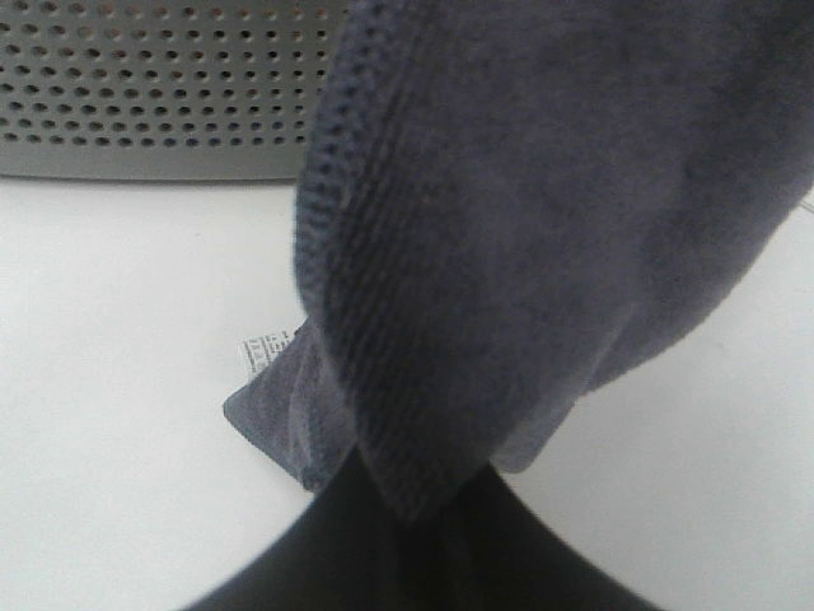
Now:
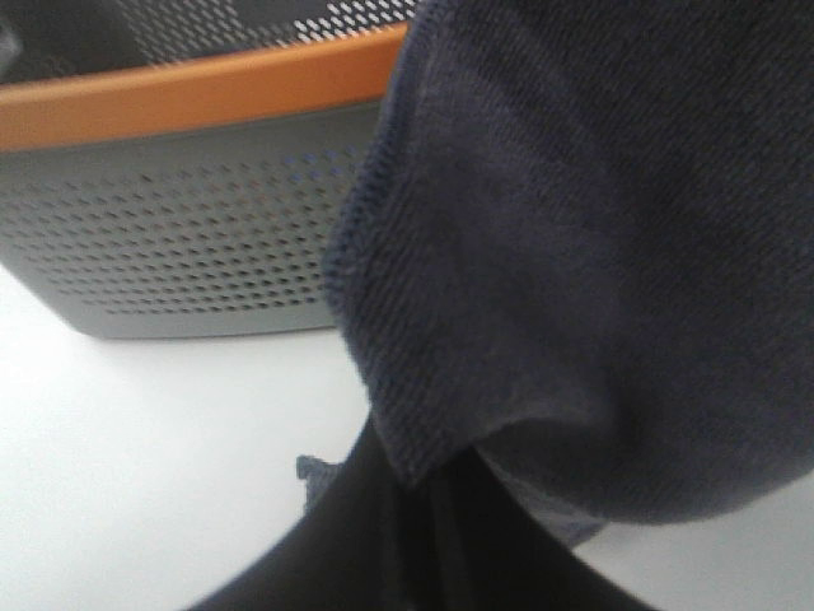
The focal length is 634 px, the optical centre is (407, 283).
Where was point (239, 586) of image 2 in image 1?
on the gripper
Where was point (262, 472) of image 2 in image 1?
[124, 367]
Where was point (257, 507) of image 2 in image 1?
[117, 406]
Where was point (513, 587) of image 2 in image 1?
on the gripper
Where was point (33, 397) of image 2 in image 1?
out of view
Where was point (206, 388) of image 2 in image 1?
[46, 265]
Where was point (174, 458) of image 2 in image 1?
[3, 347]
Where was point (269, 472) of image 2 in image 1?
[132, 367]
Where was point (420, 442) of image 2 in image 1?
on the gripper
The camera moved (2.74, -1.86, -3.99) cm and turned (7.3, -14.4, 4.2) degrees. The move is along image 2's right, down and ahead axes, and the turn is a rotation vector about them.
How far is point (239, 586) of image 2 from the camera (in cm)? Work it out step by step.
In image 1: it moves with the camera, so can't triangulate
Depth ≈ 6.4 cm
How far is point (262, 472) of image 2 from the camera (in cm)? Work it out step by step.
In image 1: (124, 367)
Lens distortion: small
Without the rotation = (124, 367) rotated by (-7.3, 14.4, -4.2) degrees = (304, 456)
Disparity in x = 304 - 262 = 42 px
Pixels from centre = 304 - 407 = -103 px
Depth = (focal length × move right - pixels from centre × move ahead) / disparity = (634 × 2.74 - (-103) × (-3.99)) / 42 = (1737.16 - 410.97) / 42 = 1326.19 / 42 = 31.6 cm
